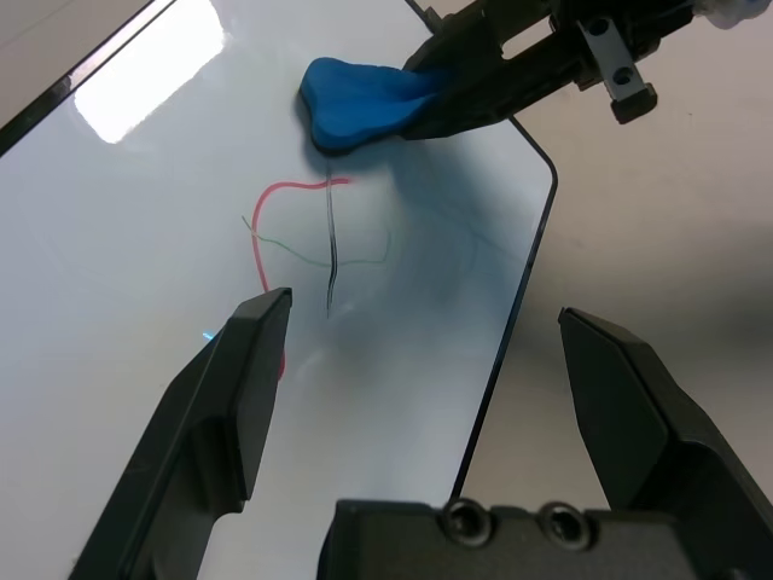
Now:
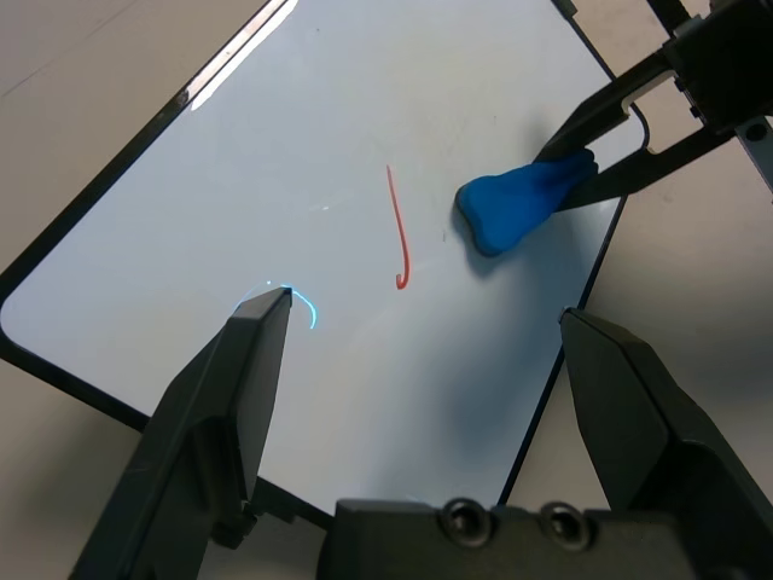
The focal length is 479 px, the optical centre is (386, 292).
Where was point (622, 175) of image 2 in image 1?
moved
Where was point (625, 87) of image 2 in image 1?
moved
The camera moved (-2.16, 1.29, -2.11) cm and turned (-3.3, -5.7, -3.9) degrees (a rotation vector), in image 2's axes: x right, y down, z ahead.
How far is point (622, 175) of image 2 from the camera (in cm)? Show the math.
In image 1: it moved, so can't triangulate
Depth ~ 21.9 cm
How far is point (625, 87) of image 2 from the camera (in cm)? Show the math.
In image 1: it moved, so can't triangulate
Depth ~ 20.9 cm
